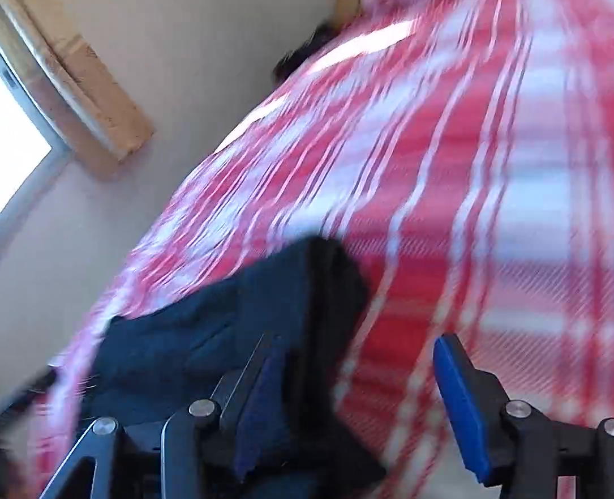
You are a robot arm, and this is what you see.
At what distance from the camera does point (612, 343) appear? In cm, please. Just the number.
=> 9.7
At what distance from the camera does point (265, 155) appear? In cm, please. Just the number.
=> 46.7
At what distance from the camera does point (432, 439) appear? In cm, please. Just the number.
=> 12.4
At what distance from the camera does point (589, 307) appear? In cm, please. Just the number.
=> 11.2
